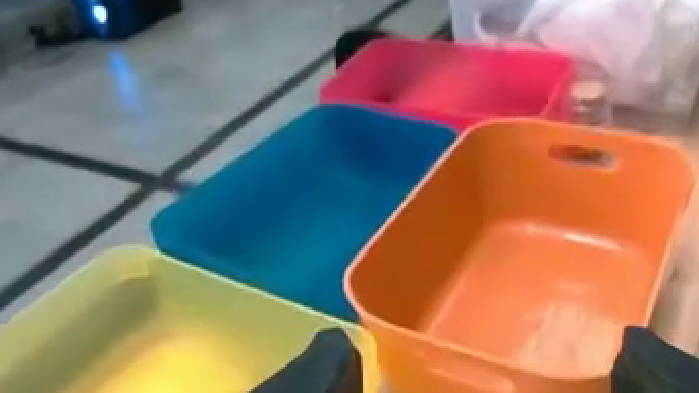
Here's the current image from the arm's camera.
<question>In a selfie-style mirrored version of this photo, is the orange tray near 506,273 on the right side?</question>
<answer>No</answer>
<question>Which side of the image, right or left, is nearer to the orange tray near 506,273?</question>
<answer>Right</answer>
